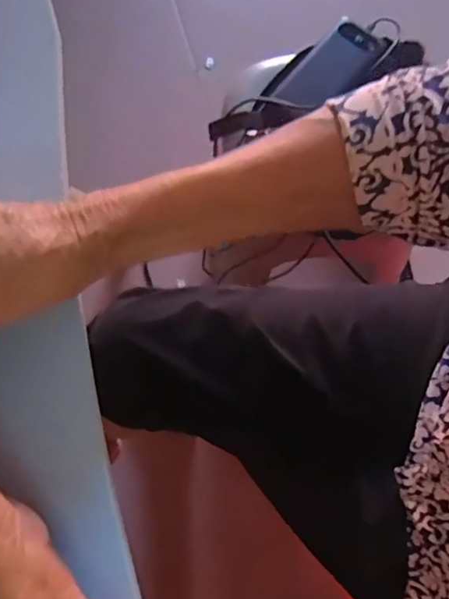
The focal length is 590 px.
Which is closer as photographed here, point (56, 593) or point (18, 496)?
point (56, 593)

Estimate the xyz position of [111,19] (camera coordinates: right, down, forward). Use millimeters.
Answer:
(-389, -954, 2058)

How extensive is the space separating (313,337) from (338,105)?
0.646 ft

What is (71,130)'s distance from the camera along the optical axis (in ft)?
7.372

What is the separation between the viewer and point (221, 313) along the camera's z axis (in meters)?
0.458

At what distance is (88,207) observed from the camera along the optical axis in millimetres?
267

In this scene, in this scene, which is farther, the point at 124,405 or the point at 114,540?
the point at 124,405

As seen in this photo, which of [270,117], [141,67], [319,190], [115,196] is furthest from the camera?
[141,67]

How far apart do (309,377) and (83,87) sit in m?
2.041

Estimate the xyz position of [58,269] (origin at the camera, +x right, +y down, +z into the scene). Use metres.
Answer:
(-0.074, -0.013, 0.259)

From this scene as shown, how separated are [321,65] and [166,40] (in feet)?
5.005

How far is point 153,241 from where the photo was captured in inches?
11.23

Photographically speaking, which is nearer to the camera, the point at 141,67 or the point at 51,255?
the point at 51,255

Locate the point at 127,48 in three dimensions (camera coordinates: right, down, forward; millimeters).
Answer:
(-351, -892, 2150)

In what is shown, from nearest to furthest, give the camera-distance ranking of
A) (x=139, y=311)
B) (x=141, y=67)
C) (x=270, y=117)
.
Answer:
1. (x=139, y=311)
2. (x=270, y=117)
3. (x=141, y=67)

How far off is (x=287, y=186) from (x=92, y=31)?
2.031 metres

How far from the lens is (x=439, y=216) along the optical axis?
30.5 centimetres

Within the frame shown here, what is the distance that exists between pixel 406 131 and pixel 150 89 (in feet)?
7.033

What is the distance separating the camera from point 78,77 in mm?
2149

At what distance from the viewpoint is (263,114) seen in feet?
2.606

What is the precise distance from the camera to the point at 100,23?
2.059 m

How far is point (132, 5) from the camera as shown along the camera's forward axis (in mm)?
2040

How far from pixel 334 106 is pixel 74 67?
6.614ft
